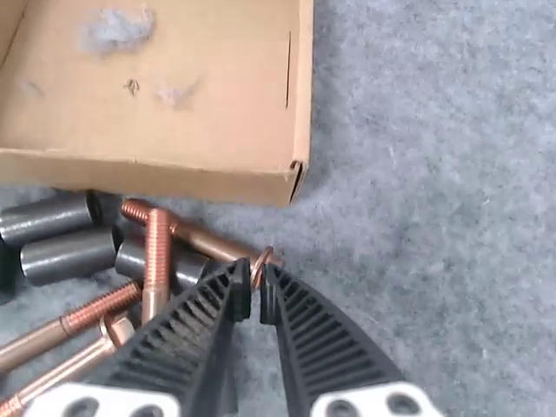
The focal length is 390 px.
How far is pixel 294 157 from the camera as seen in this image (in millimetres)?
148

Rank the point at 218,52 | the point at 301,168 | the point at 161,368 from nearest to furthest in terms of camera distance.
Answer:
1. the point at 161,368
2. the point at 301,168
3. the point at 218,52

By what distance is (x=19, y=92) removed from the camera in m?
0.206

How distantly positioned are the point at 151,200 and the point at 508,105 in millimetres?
188

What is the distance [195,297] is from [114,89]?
145 mm

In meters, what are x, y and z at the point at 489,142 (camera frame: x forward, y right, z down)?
(0.198, 0.107, -0.031)

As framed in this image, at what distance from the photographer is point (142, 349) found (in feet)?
0.284

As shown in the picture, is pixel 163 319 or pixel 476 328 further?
pixel 476 328

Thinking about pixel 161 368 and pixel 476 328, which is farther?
pixel 476 328

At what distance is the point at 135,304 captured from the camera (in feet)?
0.546

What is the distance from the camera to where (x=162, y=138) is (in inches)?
7.73

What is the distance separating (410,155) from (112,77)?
0.523 feet

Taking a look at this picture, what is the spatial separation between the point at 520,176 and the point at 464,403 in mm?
108

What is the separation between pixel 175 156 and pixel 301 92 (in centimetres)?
7.1

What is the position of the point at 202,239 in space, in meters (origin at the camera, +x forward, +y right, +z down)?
(0.169, -0.031, 0.015)

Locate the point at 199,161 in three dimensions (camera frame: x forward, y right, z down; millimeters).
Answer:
(192, -37, -21)

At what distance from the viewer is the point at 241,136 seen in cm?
19.7

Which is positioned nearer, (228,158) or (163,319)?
(163,319)

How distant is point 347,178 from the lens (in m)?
0.191

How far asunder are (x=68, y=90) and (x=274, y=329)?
0.526ft

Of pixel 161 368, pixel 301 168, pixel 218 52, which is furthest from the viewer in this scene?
pixel 218 52

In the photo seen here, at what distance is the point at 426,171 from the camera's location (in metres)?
0.192

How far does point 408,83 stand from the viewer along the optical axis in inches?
8.27
